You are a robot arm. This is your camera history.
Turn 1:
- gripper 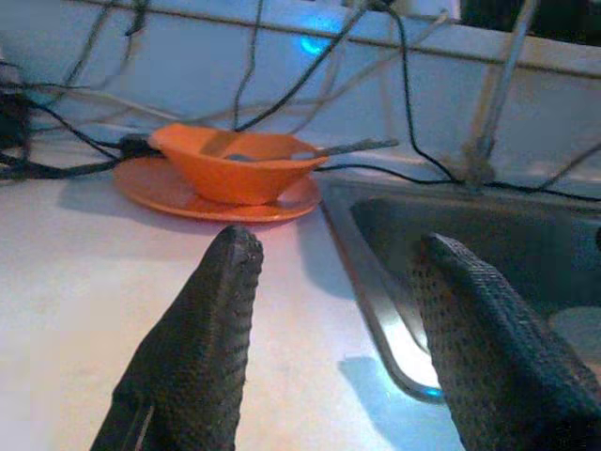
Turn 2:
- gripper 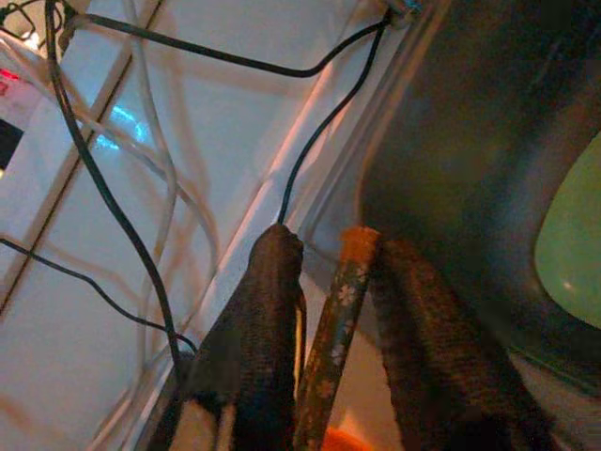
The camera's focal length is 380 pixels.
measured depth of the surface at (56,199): 33.1 cm.
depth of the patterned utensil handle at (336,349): 8.9 cm.
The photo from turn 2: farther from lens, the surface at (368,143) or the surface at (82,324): The surface at (82,324).
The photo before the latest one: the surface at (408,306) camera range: 25.4 cm.
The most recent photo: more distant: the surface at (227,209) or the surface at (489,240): The surface at (227,209).
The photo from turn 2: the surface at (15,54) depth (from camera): 28.2 cm.
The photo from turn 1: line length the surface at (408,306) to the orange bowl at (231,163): 19.2 cm.
